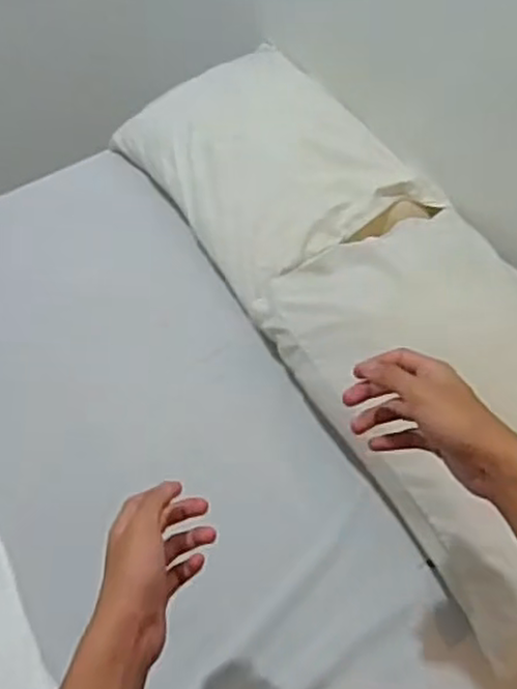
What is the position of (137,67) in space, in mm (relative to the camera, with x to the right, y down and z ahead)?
(-257, -588, 1454)

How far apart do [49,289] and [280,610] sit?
78.1 centimetres

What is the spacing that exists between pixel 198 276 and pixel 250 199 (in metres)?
0.314

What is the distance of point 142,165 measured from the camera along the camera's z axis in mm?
1341

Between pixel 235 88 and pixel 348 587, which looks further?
pixel 235 88

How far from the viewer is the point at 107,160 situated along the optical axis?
1.426m

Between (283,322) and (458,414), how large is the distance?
0.509 meters

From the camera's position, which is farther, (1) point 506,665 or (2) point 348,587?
(2) point 348,587

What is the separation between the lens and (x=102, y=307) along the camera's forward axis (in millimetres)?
1407

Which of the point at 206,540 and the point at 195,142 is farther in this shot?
the point at 195,142

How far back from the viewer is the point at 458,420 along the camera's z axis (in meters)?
0.524

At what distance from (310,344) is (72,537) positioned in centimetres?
40.6

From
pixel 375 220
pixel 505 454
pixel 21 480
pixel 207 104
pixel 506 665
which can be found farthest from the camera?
pixel 207 104

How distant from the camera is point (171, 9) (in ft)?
4.738

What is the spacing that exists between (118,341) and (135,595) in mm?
907

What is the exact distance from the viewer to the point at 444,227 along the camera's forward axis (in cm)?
113.6

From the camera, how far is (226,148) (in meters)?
1.186

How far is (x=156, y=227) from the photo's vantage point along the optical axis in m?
1.437

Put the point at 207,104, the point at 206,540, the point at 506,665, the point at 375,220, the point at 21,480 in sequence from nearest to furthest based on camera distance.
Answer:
the point at 206,540 → the point at 506,665 → the point at 21,480 → the point at 375,220 → the point at 207,104

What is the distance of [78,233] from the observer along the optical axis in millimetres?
1418

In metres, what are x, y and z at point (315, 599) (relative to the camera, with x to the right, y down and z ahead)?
(0.071, 0.309, 0.904)

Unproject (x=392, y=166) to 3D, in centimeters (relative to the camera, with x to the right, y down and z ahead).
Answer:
(24.5, -32.7, 125.4)

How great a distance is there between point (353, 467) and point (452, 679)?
272 millimetres
